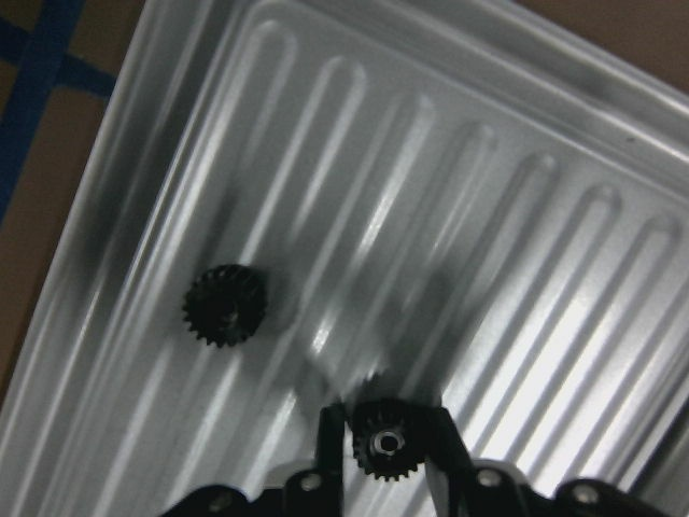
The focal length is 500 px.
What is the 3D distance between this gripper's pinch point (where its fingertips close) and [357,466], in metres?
0.040

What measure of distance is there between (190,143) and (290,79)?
1.28 inches

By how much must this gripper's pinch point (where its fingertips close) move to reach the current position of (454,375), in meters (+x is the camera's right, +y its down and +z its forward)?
(0.021, -0.022, -0.008)

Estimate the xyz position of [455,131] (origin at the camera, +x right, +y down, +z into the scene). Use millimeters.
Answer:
(30, -35, 139)

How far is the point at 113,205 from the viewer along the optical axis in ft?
0.454

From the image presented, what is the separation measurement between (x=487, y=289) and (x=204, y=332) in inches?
3.20

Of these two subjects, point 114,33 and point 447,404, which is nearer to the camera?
point 114,33

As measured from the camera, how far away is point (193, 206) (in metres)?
0.141

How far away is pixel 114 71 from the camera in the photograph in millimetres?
135

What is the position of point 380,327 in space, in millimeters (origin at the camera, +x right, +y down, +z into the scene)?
(10, 21, 149)

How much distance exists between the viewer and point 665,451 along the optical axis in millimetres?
159

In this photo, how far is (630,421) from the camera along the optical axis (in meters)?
0.156

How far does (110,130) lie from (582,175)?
129 mm

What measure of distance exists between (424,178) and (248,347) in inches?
2.82

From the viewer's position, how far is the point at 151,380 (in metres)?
0.151

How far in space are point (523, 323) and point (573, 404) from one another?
0.103 feet

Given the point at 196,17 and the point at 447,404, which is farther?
the point at 447,404

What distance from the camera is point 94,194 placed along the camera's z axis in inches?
5.34

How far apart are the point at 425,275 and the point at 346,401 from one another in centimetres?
4.6

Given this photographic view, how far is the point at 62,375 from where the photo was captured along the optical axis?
0.489ft

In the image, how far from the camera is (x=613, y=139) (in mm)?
139

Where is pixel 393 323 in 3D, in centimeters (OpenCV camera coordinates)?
(1.4, 1.9, 14.9)

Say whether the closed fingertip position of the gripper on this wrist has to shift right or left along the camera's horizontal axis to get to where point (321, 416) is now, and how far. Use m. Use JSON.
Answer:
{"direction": "left", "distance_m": 0.019}
